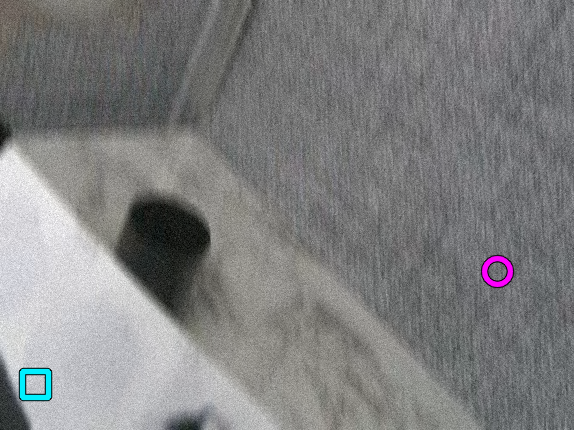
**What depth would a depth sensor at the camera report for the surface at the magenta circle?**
about 71.0 centimetres

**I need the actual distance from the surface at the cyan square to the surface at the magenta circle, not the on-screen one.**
about 66.8 centimetres

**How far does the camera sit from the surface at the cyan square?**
about 9.9 centimetres

